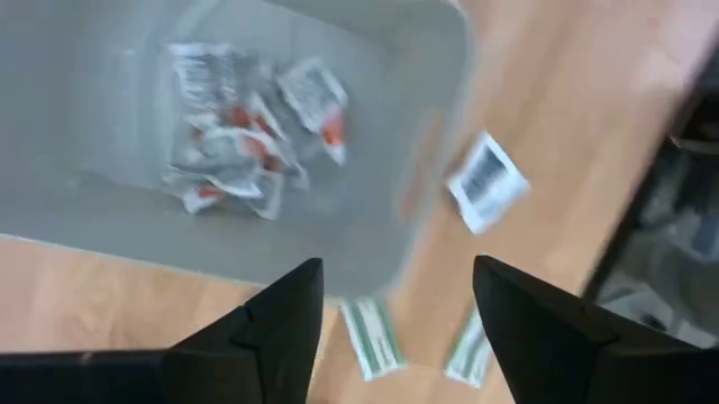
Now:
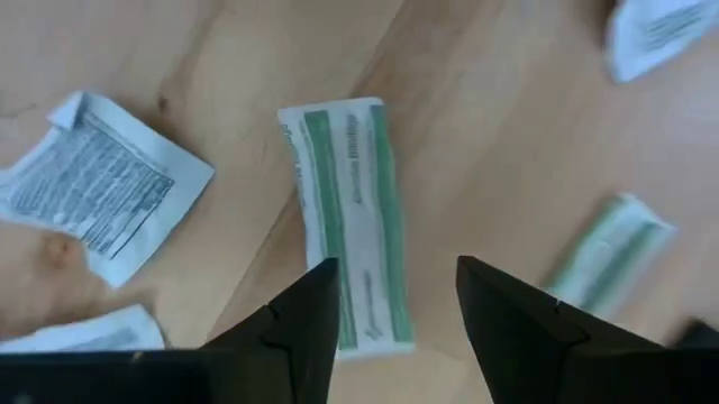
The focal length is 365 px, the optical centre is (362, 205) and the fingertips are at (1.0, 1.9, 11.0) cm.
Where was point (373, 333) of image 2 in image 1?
[386, 362]
